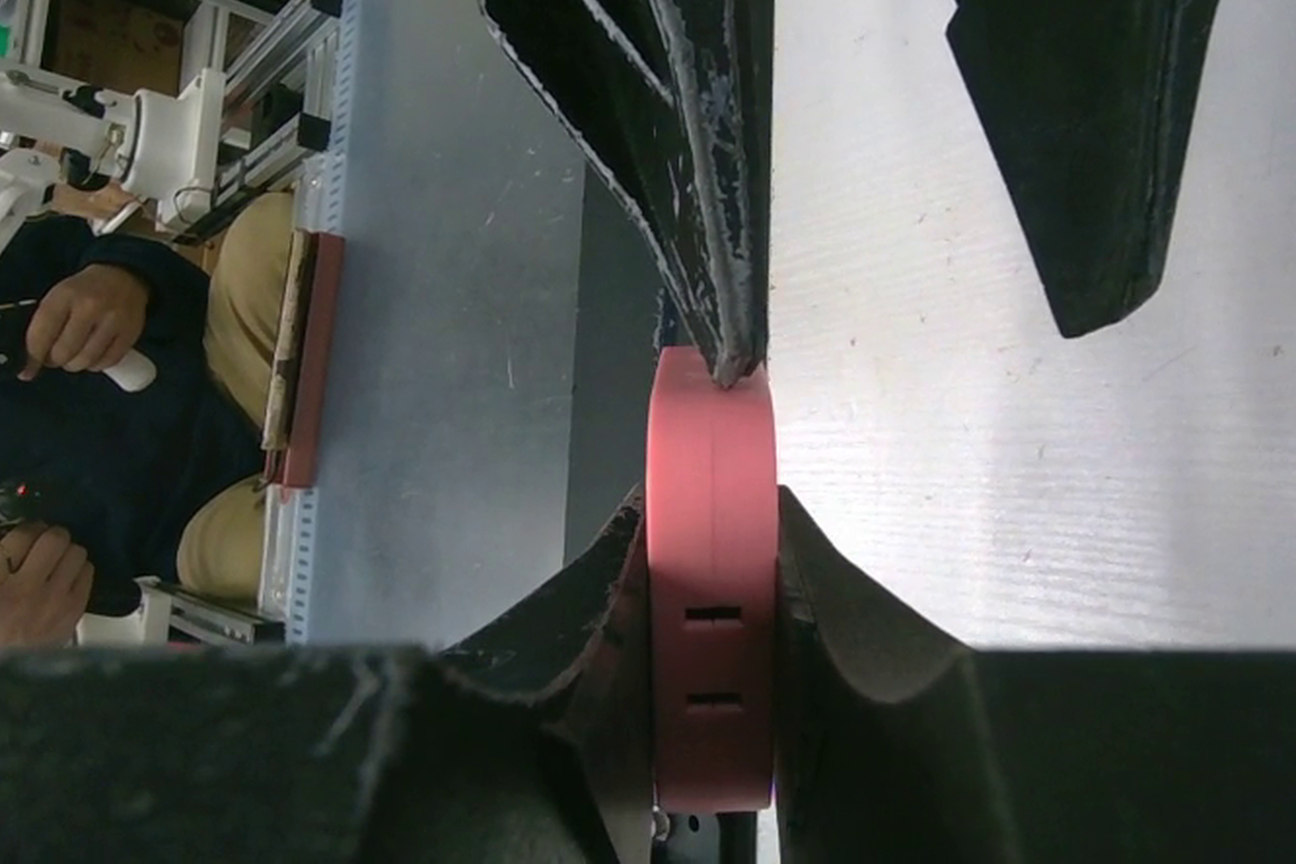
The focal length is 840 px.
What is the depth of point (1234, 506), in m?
0.216
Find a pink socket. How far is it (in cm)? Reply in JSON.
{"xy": [713, 475], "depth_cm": 11.4}
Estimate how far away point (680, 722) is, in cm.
11.3
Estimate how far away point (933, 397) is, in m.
0.281
